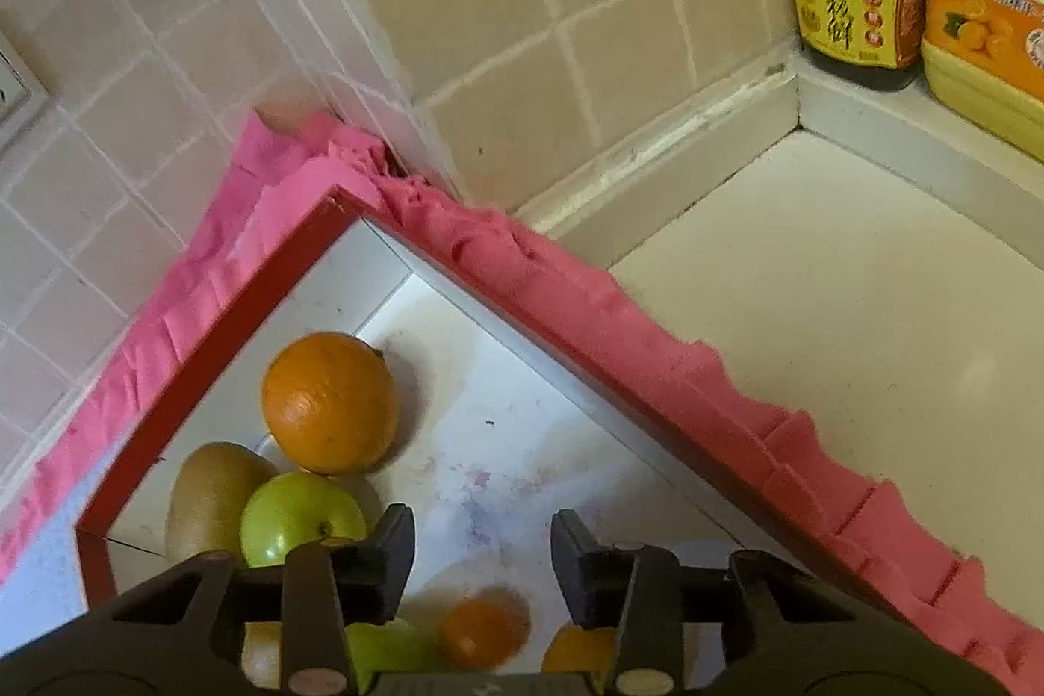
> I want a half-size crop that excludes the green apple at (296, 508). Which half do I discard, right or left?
left
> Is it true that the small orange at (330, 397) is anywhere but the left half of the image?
no
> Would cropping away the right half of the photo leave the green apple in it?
yes
